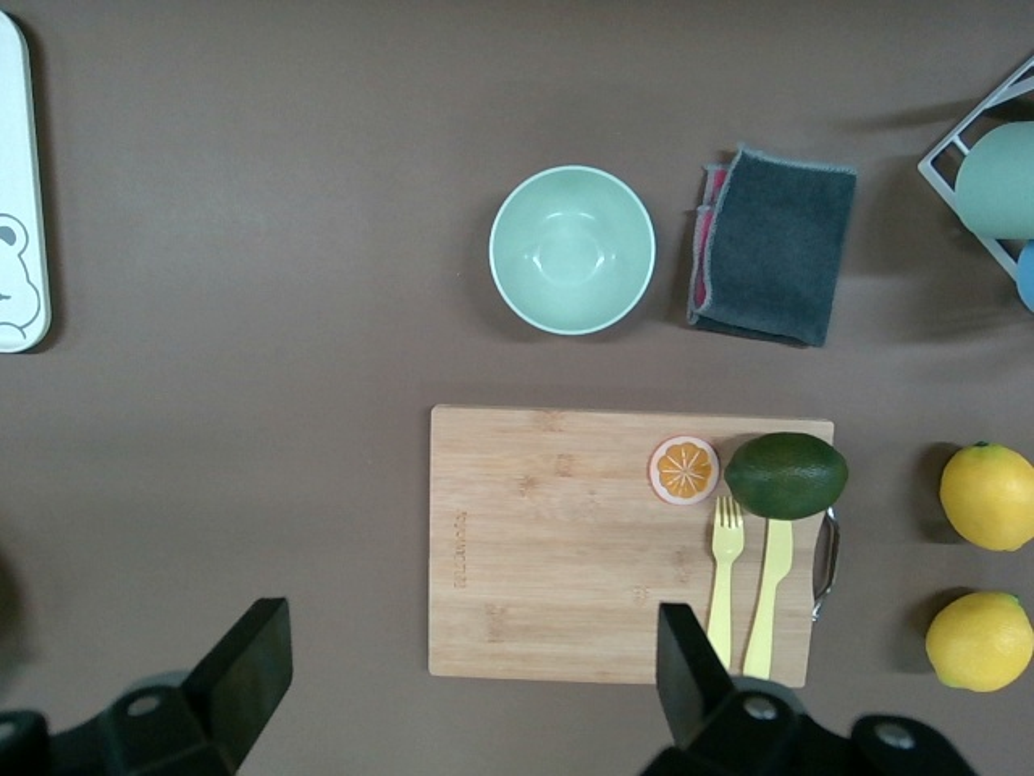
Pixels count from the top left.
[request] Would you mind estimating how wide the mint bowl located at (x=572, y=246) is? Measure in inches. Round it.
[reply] 5 in.
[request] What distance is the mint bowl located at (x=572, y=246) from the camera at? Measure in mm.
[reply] 491 mm.
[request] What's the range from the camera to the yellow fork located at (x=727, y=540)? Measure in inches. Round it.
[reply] 20 in.
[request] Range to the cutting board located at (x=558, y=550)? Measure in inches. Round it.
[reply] 21 in.
